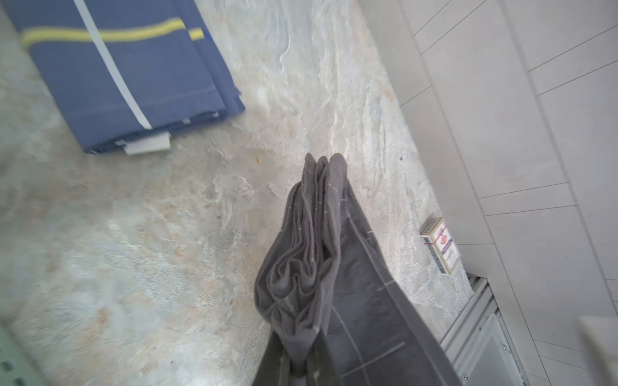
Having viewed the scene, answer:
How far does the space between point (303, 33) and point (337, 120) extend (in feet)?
0.466

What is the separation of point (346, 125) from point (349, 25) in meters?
0.193

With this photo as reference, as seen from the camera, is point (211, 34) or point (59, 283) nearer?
point (59, 283)

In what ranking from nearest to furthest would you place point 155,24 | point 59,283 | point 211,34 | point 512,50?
point 59,283 → point 155,24 → point 211,34 → point 512,50

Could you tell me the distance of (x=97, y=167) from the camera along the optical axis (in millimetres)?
207

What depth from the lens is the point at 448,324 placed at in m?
0.407

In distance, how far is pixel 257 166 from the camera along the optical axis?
0.280 meters

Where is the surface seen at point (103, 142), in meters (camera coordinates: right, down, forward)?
(-0.185, -0.048, 0.200)

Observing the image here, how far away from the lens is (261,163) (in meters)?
0.283

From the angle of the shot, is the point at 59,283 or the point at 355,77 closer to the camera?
the point at 59,283

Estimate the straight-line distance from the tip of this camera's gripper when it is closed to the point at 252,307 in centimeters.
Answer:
18.2

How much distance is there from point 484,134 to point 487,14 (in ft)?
0.590

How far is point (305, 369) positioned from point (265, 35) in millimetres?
370

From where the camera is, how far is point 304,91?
0.330 meters

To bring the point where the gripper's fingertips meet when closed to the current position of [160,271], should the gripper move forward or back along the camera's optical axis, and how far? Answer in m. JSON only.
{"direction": "forward", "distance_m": 0.123}

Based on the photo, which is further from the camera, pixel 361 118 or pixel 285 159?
pixel 361 118

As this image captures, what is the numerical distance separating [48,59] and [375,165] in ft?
1.325

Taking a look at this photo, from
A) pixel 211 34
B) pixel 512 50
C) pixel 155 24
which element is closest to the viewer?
pixel 155 24

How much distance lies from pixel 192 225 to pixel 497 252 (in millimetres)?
572

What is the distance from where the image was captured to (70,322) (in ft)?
0.603

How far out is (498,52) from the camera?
356mm

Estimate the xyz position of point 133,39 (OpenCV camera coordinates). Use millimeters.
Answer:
(-178, -155, 226)

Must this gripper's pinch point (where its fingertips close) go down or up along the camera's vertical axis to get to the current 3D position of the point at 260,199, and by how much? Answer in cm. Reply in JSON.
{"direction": "up", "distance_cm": 4.7}

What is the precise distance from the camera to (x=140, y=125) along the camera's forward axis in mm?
214

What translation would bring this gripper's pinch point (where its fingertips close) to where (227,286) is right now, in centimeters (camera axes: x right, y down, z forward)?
(-8.6, 4.4, 14.8)

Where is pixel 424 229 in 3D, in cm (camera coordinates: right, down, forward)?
(23.3, 5.8, 41.6)

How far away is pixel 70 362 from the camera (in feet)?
0.591
